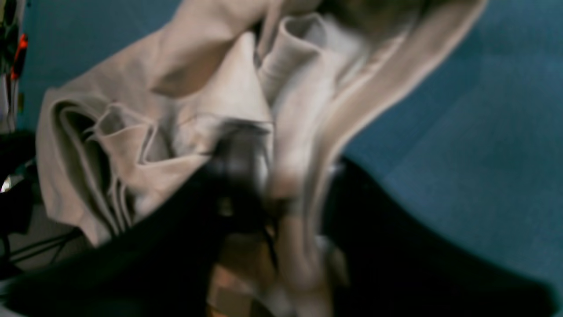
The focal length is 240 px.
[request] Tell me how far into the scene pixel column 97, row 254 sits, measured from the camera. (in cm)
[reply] Roughly 5.3 centimeters
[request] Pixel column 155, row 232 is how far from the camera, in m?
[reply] Roughly 0.059 meters
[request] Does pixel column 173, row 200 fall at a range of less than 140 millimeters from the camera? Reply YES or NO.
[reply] YES
